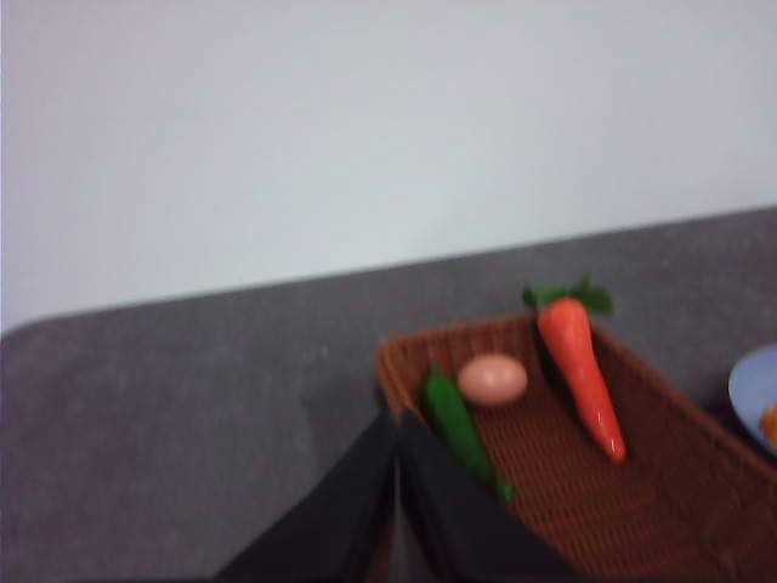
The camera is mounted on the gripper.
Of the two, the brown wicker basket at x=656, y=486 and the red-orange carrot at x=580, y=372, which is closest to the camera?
brown wicker basket
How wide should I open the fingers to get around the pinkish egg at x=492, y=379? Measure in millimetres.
58
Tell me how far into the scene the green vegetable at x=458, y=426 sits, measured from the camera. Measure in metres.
0.410
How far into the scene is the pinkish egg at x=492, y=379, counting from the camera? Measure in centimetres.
45.6
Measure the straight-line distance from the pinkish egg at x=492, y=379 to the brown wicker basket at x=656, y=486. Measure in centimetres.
13.8
